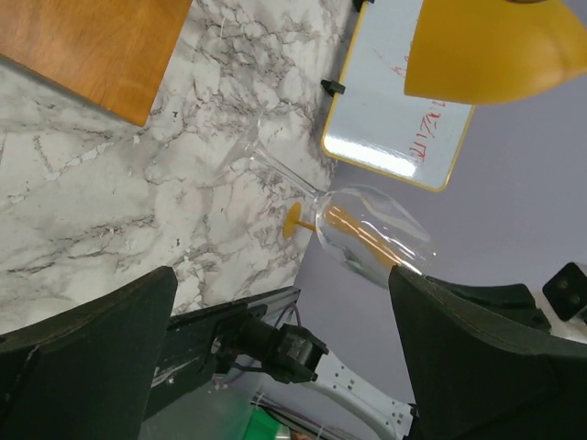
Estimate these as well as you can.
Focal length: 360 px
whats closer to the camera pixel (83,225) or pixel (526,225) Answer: Pixel (83,225).
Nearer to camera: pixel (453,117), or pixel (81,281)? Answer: Pixel (81,281).
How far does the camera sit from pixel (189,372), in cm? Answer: About 51.4 cm.
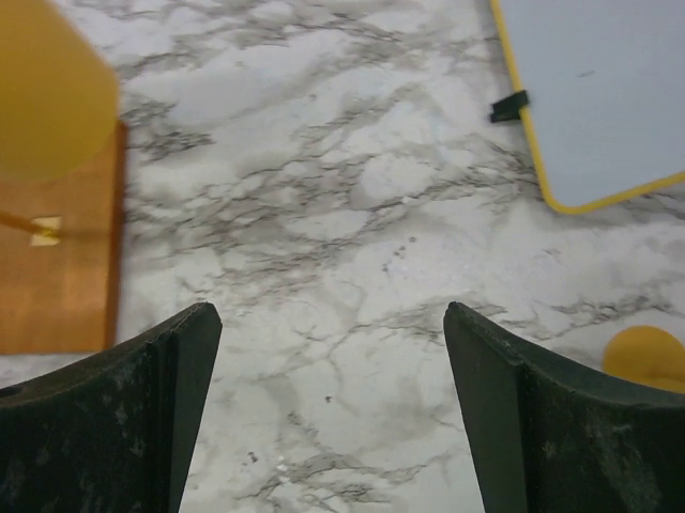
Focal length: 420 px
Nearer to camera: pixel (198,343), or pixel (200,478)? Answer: Pixel (198,343).
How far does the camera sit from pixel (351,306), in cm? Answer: About 36.8 cm.
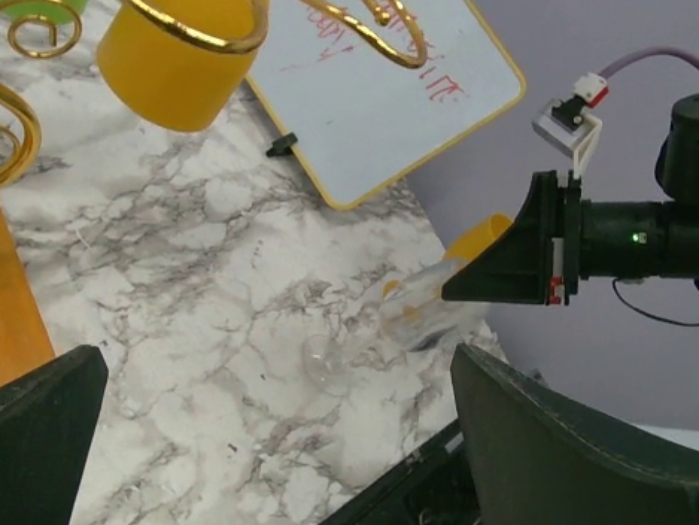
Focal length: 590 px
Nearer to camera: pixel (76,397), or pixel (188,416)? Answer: Pixel (76,397).
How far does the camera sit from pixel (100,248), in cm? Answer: About 48.4 cm.
